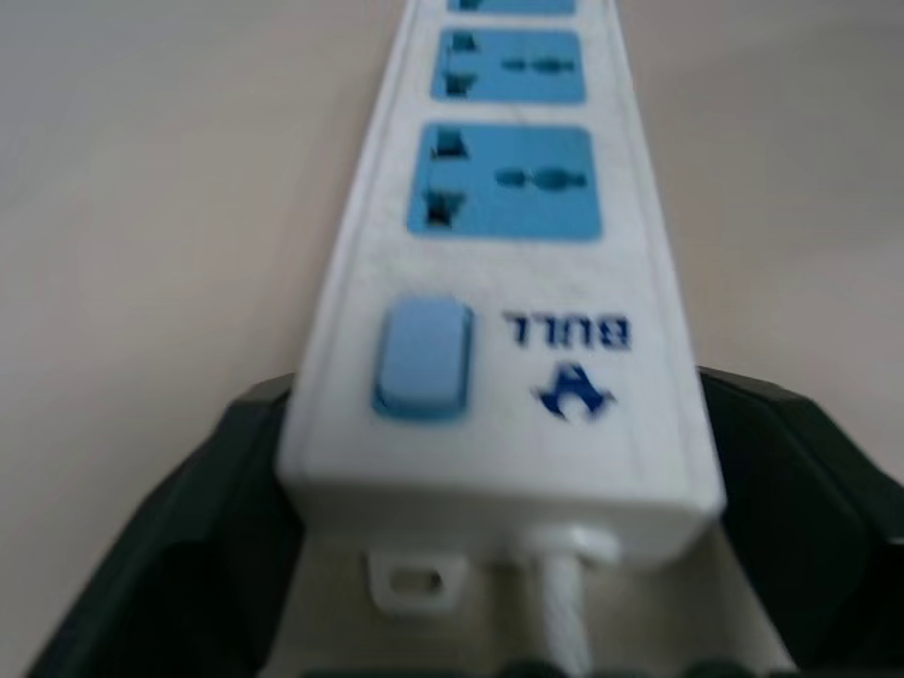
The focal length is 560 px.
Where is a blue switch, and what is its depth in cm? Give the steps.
Pixel: (421, 373)
Edges: (382, 355), (468, 361)
Span in the image = sqrt((468 - 382)**2 + (361 - 355)**2) = 86 px
Actual span ~ 1.1 cm
Distance = focal length * actual span / span in the image = 560 * 1.1 / 86 = 7.2 cm
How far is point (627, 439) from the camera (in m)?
0.067
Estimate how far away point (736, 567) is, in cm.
8.5
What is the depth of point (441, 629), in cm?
8.8
